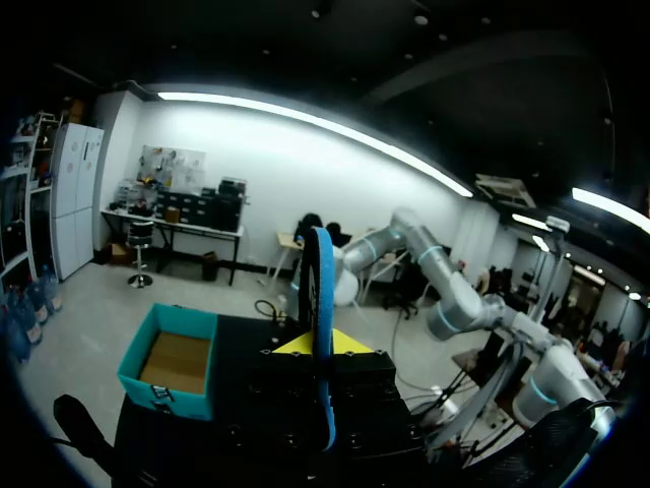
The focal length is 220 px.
Less than 4 m between the lens and the spot at pixel (366, 341)?
yes

Depth ordering question: the spot at pixel (374, 218) in front of the spot at pixel (179, 204) relative to the camera?
no

What distance separates the spot at pixel (239, 125) from the camera? (in metres) Roughly is fine. Digits only.
2.6

Is the spot at pixel (246, 89) nearer to the camera than the spot at pixel (294, 123), or the other way round?
spot at pixel (246, 89)

